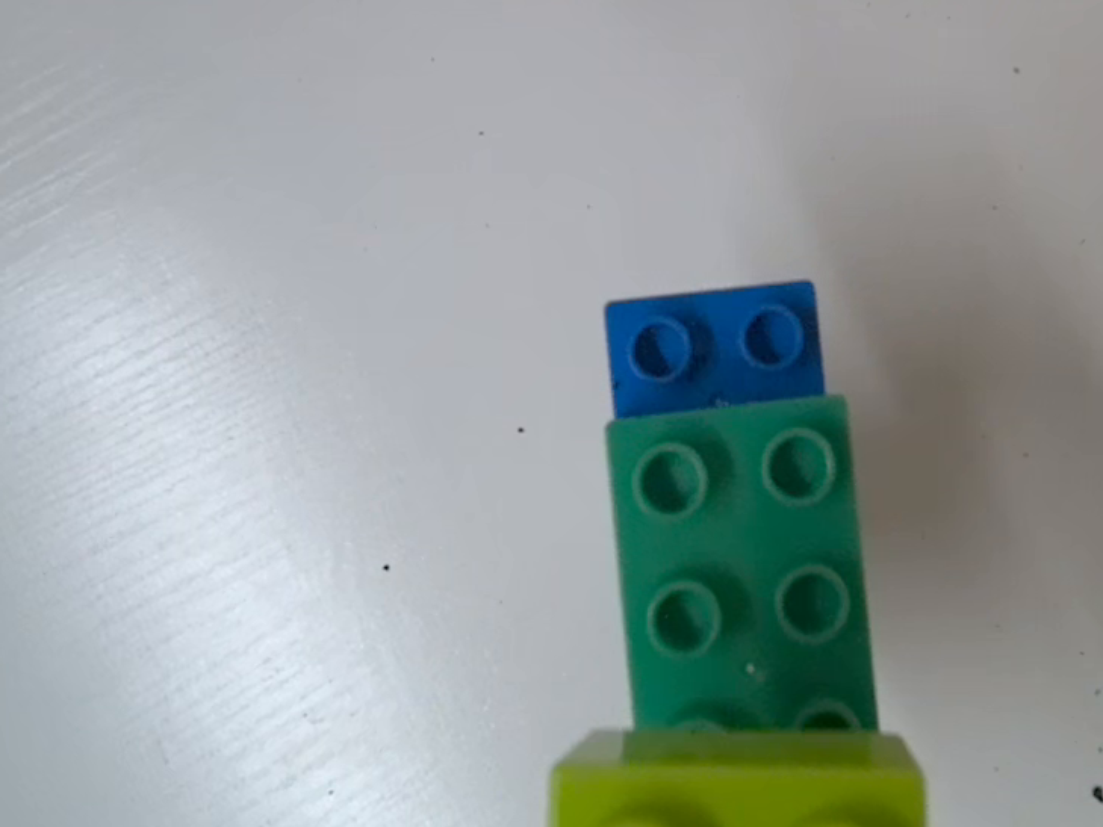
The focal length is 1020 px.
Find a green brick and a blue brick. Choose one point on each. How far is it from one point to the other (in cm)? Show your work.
Green brick: at (742, 570), depth ≈ 11.7 cm
Blue brick: at (701, 350), depth ≈ 13.5 cm
Gap across the image ≈ 2.5 cm
Depth gap = 13.5 - 11.7 = 1.8 cm
Total distance = √(gap across the image² + depth gap²) = √(2.5² + 1.8²) = 3.1 cm
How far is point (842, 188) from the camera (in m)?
0.253
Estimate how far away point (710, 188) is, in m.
0.251
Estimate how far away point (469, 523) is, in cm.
24.7
